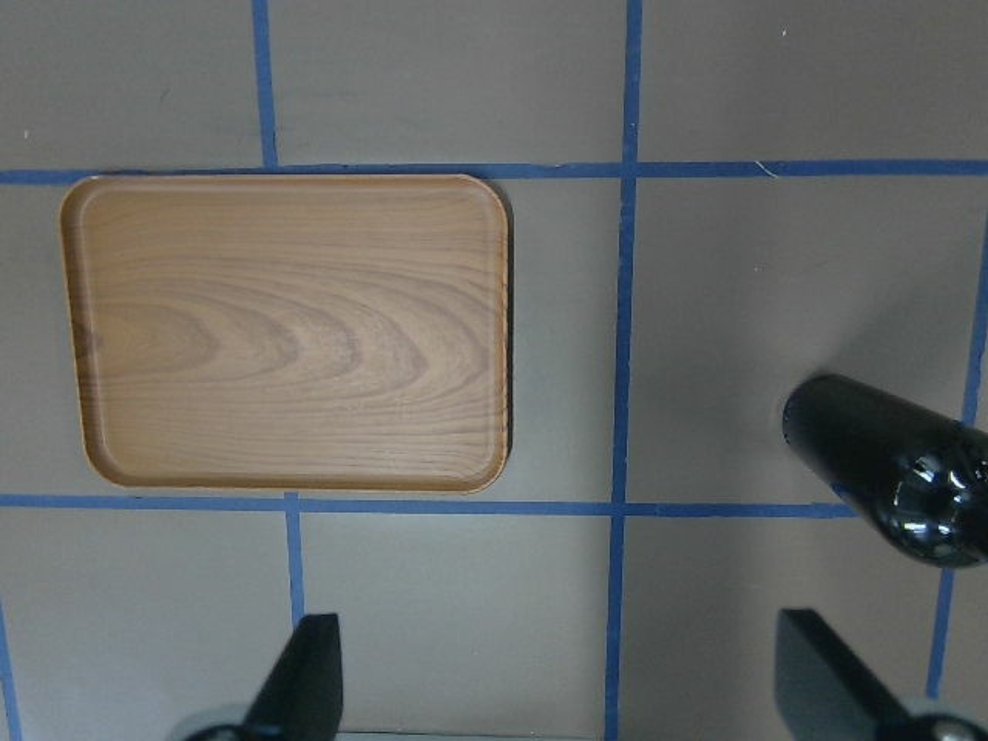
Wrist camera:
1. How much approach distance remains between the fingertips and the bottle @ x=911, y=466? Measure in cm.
19.5
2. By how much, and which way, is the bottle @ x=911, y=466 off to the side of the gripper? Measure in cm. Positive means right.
+19.1
